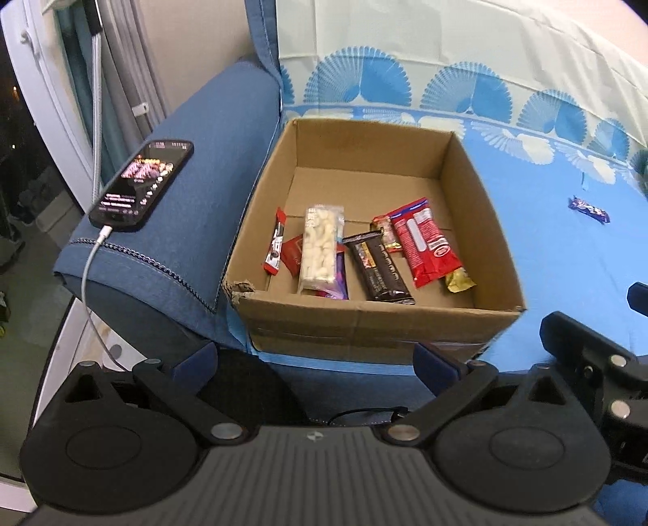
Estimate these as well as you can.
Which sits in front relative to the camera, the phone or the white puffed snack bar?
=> The phone
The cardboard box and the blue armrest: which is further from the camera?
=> The cardboard box
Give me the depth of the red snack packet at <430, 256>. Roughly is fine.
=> 14 inches
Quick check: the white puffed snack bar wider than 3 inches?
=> No
